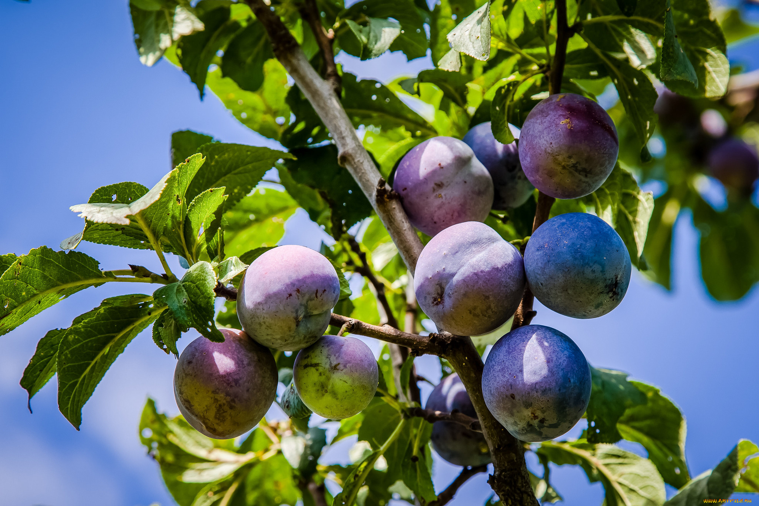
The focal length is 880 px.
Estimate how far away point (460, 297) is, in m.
0.323
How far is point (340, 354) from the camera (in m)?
0.332
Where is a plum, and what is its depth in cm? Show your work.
Location: (468, 279)
Opposite edges: (462, 334), (476, 221)
Apparent span = sqrt((476 - 462)^2 + (334 - 221)^2) = 114 px
True span: about 4.2 cm
Distance from the camera = focal length * true span / apparent span = 880 * 4.2 / 114 = 32.4 cm
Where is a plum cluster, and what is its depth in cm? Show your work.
Location: (444, 290)
Opposite edges: (190, 419), (615, 161)
Apparent span = sqrt((615 - 190)^2 + (419 - 161)^2) = 497 px
True span: about 18.7 cm
Distance from the camera = focal length * true span / apparent span = 880 * 18.7 / 497 = 33.1 cm
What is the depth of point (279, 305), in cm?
31.9
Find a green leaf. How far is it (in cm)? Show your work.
Location: (98, 348)
Opposite edges: (58, 407), (136, 295)
Apparent span = sqrt((136 - 58)^2 + (407 - 295)^2) = 136 px
True span: about 5.3 cm
Distance from the camera = focal length * true span / apparent span = 880 * 5.3 / 136 = 34.3 cm
